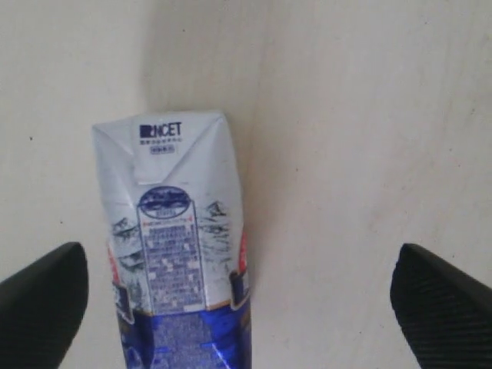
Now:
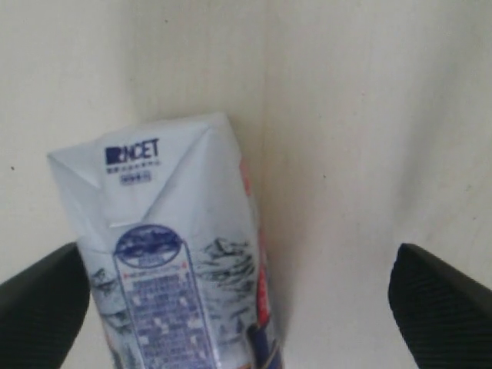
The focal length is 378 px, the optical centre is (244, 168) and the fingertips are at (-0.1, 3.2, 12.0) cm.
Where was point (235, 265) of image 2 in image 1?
[227, 223]
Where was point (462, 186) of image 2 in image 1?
[399, 186]
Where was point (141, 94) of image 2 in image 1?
[153, 88]
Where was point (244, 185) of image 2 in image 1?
[236, 166]
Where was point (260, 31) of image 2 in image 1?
[258, 50]
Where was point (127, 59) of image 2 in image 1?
[145, 58]
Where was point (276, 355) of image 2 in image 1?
[247, 299]
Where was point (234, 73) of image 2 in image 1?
[234, 80]
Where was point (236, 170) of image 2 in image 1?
[233, 153]
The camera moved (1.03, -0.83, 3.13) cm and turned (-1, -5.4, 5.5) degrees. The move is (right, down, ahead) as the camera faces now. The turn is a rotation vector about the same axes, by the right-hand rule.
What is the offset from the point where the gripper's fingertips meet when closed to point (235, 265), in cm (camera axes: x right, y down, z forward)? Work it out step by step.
In image 1: (227, 223)
Lens distortion: small
With the camera's turn undone = (227, 223) rotated by (1, 5.4, -5.5) degrees = (268, 216)
Shift in y = 216 − 265 = -49 px
Pixels from centre = 216 − 168 = 48 px
Depth = (focal length × move down − pixels from centre × move ahead) / shift = (378 × (-0.83) − 48 × 3.13) / (-49) = (-313.74 − 150.24) / (-49) = -463.98 / (-49) = 9.5 cm
Right of the camera = (x − centre x) × depth / focal length = (235 − 244) × 9.5 / 378 = -0.2 cm
Down from the camera = (y − centre y) × depth / focal length = (265 − 168) × 9.5 / 378 = 2.4 cm
Offset = (right, down, depth) − fingertips = (-0.2, 2.4, 9.5) − (-0.1, 3.2, 12.0) = (-0.1, -0.8, -2.5) cm
Between the fingers? maybe
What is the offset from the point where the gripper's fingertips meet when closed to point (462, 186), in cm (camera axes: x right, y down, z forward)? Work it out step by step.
In image 1: (399, 186)
Lens distortion: small
With the camera's turn undone = (399, 186) rotated by (1, 5.4, -5.5) degrees = (443, 163)
Shift in y = 163 − 186 = -23 px
Pixels from centre = 163 − 168 = -5 px
Depth = (focal length × move down − pixels from centre × move ahead) / shift = (378 × (-0.83) − (-5) × 3.13) / (-23) = (-313.74 − (-15.65)) / (-23) = -298.09 / (-23) = 13.0 cm
Right of the camera = (x − centre x) × depth / focal length = (462 − 244) × 13.0 / 378 = 7.5 cm
Down from the camera = (y − centre y) × depth / focal length = (186 − 168) × 13.0 / 378 = 0.6 cm
Offset = (right, down, depth) − fingertips = (7.5, 0.6, 13.0) − (-0.1, 3.2, 12.0) = (7.6, -2.6, 1.0) cm
Between the fingers? no
